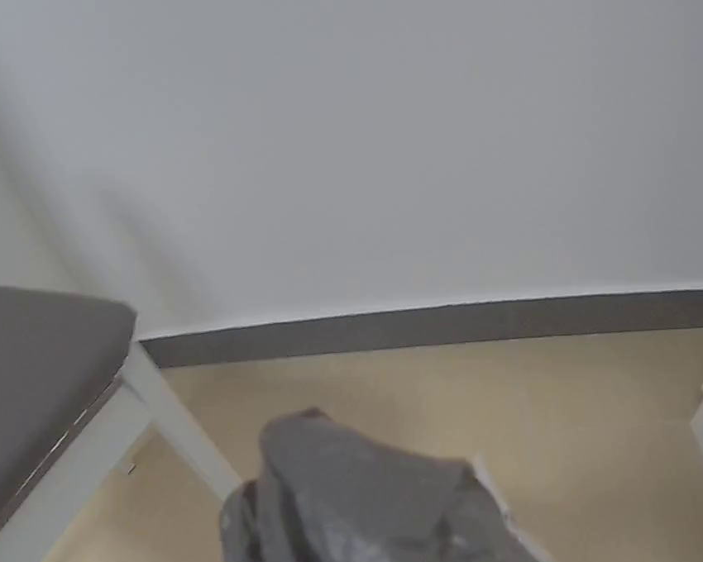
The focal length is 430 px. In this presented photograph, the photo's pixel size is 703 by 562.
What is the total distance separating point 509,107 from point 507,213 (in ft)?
0.51

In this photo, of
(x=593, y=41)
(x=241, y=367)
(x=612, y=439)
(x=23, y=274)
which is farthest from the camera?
(x=241, y=367)

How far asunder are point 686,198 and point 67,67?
911 mm

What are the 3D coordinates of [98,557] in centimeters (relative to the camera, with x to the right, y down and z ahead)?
(-42.2, 44.4, 53.5)

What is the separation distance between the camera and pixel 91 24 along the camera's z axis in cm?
49.2

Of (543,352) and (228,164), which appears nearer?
(228,164)

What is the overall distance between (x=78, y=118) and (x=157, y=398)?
50.6 centimetres

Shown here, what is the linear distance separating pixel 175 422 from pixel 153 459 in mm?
474

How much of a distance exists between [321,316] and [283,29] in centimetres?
46.3

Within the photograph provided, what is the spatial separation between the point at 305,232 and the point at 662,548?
2.227 feet

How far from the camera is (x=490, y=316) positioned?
73.7cm

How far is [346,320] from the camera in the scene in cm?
77.0

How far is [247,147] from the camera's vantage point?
600 mm

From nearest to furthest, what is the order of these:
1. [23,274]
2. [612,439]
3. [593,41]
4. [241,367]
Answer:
[593,41], [612,439], [23,274], [241,367]

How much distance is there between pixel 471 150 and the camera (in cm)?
58.1

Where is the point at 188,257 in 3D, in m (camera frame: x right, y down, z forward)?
(-0.280, -0.048, 0.719)

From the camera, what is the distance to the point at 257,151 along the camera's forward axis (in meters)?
0.60

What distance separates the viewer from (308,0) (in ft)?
1.59

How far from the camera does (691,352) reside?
2.151 feet

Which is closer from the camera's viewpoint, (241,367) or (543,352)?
(543,352)

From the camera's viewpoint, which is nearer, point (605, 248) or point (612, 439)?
point (612, 439)

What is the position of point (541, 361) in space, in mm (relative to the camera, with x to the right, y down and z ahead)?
(332, 128, 710)

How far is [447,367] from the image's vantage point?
29.18 inches
